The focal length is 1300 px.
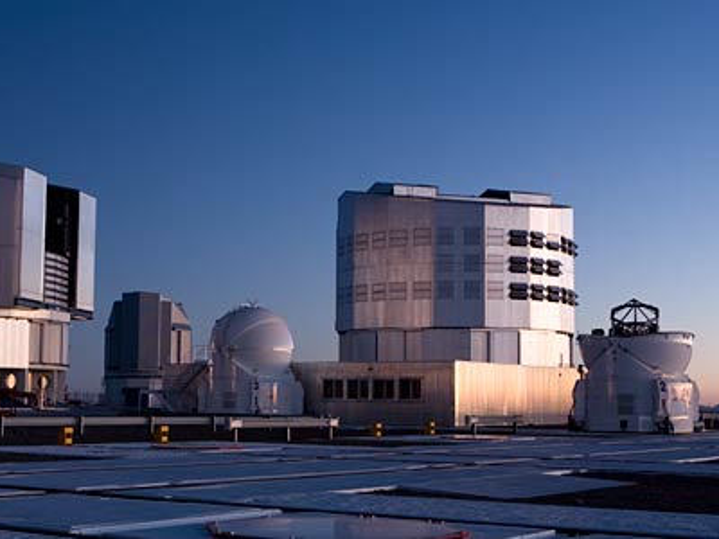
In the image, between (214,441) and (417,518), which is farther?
(214,441)

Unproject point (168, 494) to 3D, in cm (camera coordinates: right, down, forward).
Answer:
(-304, 359, 2061)

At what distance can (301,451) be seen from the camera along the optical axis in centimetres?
3840

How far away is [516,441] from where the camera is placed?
50.5 metres

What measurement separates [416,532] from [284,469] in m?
14.2

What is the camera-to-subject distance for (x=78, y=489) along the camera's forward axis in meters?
21.2

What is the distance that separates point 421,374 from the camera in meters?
76.0

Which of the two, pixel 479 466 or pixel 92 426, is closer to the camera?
pixel 479 466

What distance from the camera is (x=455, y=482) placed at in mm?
24643

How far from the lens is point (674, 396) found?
2784 inches

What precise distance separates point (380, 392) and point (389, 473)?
166 ft

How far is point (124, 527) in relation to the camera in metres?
15.5

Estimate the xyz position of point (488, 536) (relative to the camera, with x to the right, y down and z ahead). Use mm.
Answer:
(1480, 3083, 15180)

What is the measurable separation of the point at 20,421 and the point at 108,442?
1121cm

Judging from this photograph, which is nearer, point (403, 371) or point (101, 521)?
point (101, 521)

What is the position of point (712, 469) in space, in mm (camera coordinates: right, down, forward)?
(8367, 4757, 31499)

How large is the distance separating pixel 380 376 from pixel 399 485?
2158 inches

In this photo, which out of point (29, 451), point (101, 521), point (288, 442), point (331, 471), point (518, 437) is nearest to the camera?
point (101, 521)

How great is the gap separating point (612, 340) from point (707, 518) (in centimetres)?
5450

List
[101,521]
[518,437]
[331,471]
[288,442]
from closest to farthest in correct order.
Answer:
1. [101,521]
2. [331,471]
3. [288,442]
4. [518,437]

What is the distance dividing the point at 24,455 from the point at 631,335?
45690 mm

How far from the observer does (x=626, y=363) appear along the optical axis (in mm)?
71504

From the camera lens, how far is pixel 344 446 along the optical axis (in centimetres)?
4332
